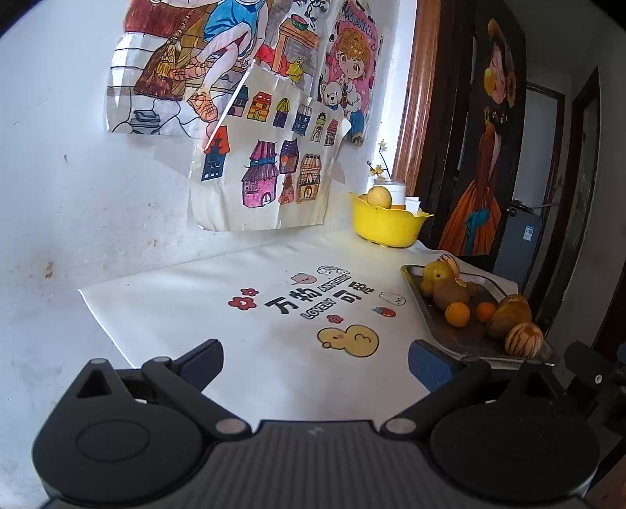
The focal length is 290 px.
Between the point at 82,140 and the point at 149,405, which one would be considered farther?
the point at 82,140

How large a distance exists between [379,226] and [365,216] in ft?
0.13

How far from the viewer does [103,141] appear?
0.760 feet

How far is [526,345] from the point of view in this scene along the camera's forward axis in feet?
0.90

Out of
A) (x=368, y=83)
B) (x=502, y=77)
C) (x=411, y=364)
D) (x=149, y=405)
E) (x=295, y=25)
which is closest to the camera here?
(x=149, y=405)

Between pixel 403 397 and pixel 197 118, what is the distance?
0.40 metres

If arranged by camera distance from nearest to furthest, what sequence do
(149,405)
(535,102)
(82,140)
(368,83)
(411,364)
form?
(149,405) → (411,364) → (82,140) → (368,83) → (535,102)

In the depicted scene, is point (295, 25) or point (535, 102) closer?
point (295, 25)

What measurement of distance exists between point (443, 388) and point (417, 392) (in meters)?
0.18

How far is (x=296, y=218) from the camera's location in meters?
0.58

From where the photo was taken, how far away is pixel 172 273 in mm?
348

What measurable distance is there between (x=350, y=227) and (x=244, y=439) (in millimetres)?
772

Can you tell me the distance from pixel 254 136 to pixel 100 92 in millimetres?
252

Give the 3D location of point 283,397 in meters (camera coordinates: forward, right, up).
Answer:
(0.204, -0.024, -0.095)

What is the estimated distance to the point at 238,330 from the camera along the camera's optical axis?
0.897ft

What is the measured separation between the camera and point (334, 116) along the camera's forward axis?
0.56 m

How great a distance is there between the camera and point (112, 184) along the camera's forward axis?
0.26 meters

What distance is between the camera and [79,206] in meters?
0.23

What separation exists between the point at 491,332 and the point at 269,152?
440 mm

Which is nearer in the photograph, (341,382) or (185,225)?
(341,382)

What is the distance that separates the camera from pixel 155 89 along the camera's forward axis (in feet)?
0.84

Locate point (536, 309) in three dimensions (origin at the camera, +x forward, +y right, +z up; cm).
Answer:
(200.5, 195.5, -33.1)

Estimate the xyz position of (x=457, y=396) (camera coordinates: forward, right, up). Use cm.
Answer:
(6.9, 4.0, -3.5)
